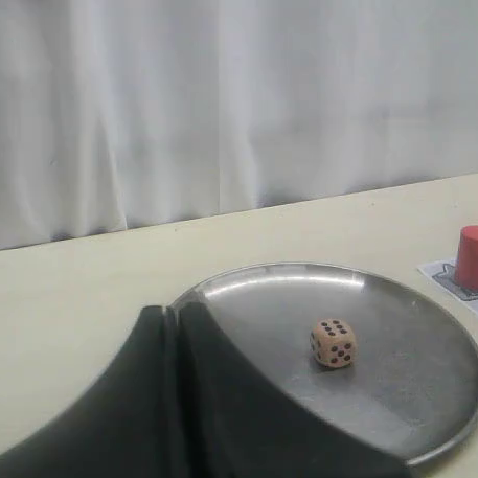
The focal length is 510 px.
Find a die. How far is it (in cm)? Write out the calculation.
Location: (332, 344)
Edges: (333, 319), (333, 368)
Size in pixels = 368 - 319 = 49 px
True size ≈ 3.8 cm
Distance = focal length * true size / size in pixels = 510 * 3.8 / 49 = 39.6 cm
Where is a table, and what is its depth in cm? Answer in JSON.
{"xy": [29, 314], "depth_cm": 53.2}
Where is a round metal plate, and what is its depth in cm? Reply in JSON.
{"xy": [426, 392], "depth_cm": 37.8}
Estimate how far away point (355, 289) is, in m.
0.506
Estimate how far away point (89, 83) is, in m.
0.597
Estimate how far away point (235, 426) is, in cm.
6.7
